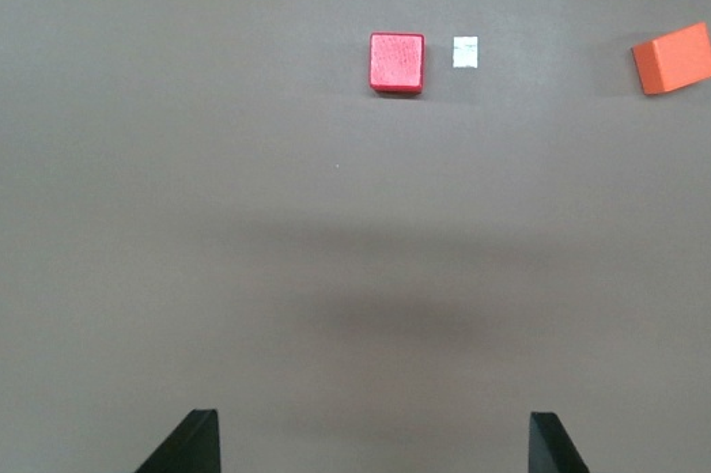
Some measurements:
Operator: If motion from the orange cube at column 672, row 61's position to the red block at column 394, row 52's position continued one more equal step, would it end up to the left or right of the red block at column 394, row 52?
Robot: left
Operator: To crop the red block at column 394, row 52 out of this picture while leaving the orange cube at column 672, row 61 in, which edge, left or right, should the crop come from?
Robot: left
